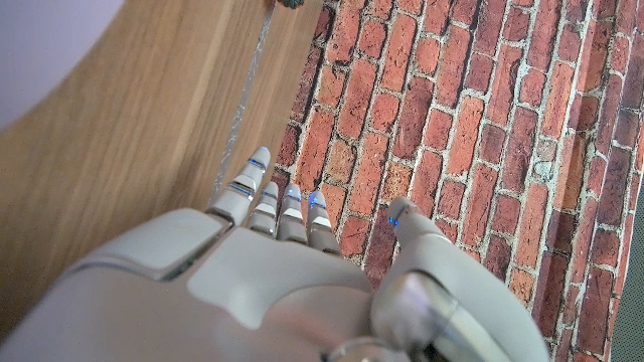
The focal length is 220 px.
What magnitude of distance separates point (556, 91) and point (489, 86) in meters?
0.17

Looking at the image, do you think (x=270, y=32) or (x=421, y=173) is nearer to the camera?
(x=270, y=32)

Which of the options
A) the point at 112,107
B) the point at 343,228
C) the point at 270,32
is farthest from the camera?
the point at 343,228

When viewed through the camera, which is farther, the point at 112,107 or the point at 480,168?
the point at 480,168

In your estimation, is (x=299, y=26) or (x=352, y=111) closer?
(x=299, y=26)

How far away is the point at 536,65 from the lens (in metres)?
0.56

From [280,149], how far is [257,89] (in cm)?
23.5

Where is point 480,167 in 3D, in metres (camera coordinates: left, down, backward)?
(-0.371, -0.048, -0.538)

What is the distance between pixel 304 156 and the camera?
521 millimetres

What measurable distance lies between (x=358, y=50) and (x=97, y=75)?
1.792 feet

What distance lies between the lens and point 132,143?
129mm

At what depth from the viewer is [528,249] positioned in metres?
0.54

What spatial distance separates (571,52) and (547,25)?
0.280 feet

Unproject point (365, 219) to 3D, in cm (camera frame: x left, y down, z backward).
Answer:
(-9.2, 6.6, -52.0)

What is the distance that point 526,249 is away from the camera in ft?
1.75

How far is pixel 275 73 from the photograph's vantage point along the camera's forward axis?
339mm

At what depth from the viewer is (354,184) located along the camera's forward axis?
52.2 cm

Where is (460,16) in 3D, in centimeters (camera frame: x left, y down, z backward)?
(-33.3, -39.5, -55.5)

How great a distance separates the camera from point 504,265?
0.53 meters

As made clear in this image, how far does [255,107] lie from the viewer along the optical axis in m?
0.30

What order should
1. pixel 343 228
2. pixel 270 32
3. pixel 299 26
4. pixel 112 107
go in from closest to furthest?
pixel 112 107, pixel 270 32, pixel 299 26, pixel 343 228

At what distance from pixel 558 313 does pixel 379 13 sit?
79.0 cm

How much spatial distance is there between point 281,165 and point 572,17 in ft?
2.64
